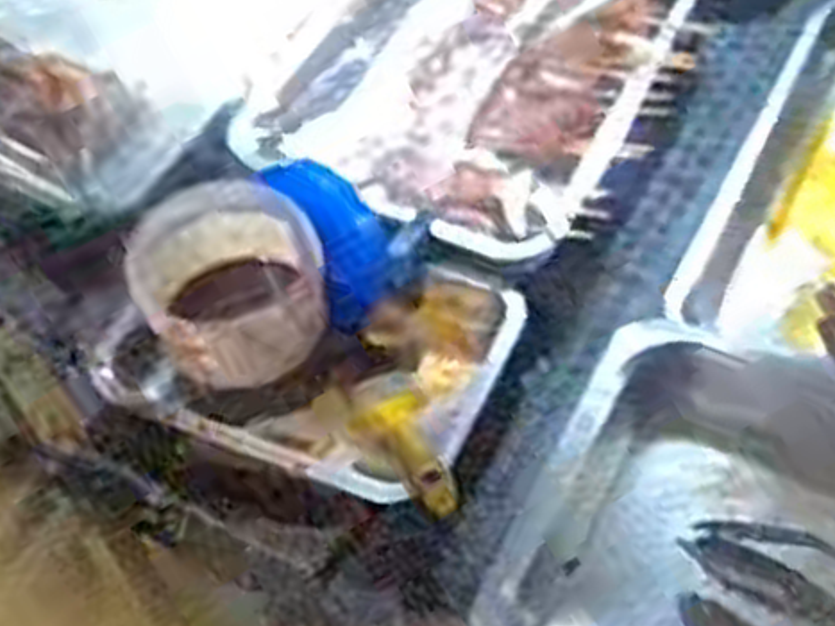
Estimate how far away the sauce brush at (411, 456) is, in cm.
91.5
